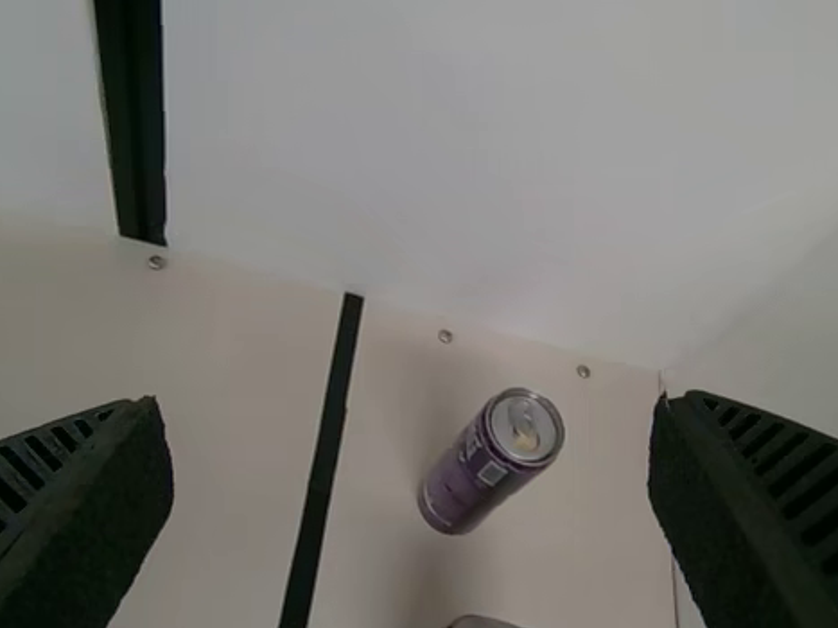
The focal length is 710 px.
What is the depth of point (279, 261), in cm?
60.9
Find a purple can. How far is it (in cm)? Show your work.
Location: (514, 440)
Endpoints: (461, 433), (518, 490)
Size in the image = √((518 - 461)² + (490 - 433)²) = 81 px
Real size ≈ 5.3 cm
Distance = focal length · real size / size in the image = 710 · 5.3 / 81 = 46.5 cm
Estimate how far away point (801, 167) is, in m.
0.487
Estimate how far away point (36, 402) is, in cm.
50.6
